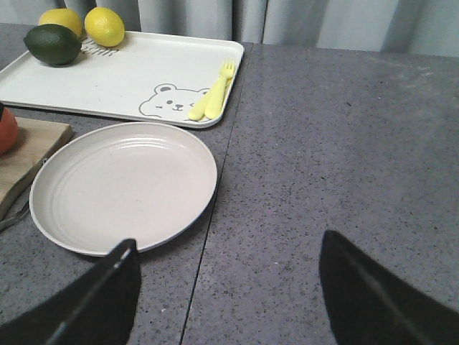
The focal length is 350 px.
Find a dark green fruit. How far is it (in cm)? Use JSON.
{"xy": [53, 43], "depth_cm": 57.7}
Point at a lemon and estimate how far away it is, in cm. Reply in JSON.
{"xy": [104, 25], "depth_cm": 62.5}
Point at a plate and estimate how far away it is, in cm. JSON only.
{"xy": [133, 180], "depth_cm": 42.2}
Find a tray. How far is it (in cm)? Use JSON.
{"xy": [130, 80], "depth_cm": 58.7}
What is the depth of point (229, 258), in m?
0.35
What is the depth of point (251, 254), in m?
0.35
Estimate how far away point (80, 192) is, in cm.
40.6
